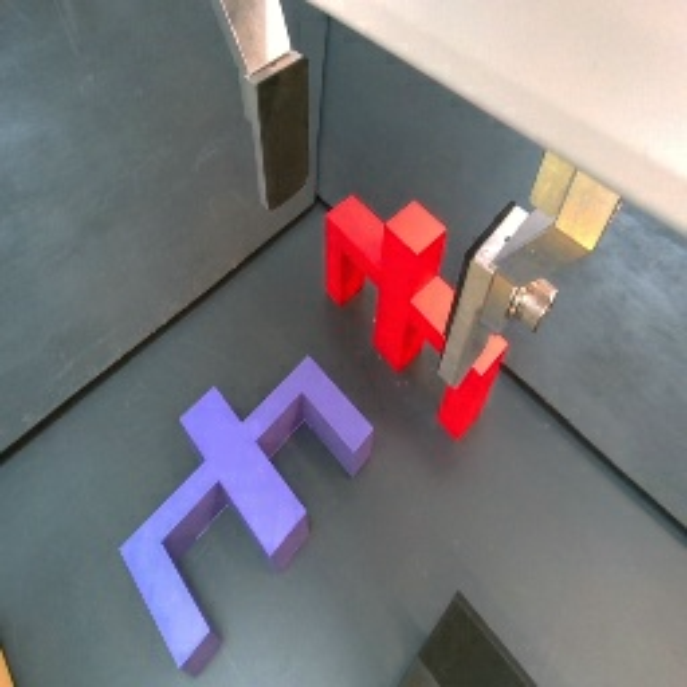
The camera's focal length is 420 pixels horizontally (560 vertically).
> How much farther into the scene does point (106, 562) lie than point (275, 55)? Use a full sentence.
Point (106, 562) is more remote from the camera than point (275, 55) by 6.0 inches.
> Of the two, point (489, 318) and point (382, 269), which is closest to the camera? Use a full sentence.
Between point (489, 318) and point (382, 269), the one that comes first in depth is point (489, 318).
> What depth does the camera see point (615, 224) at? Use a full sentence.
Point (615, 224) appears at a camera distance of 12.0 inches.
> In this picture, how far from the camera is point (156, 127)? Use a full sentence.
In this image, the depth of point (156, 127) is roughly 13.7 inches.
